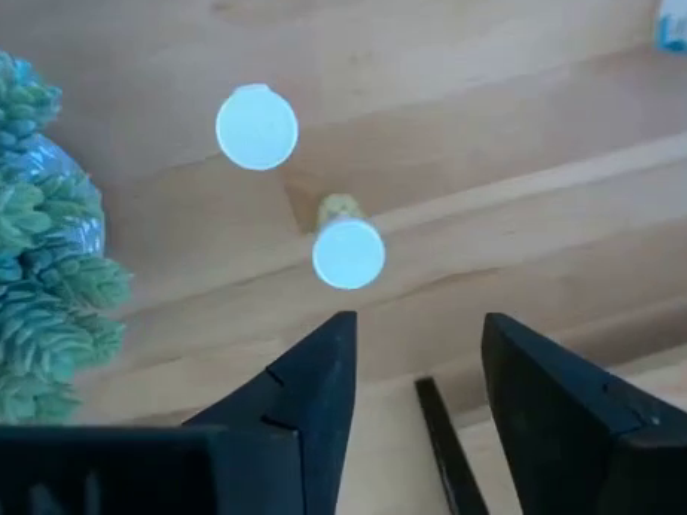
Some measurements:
- How far is the white cap located at (257, 125) from where the picture was taken, in m? A rough figure will do.
- The depth is 0.16 metres.
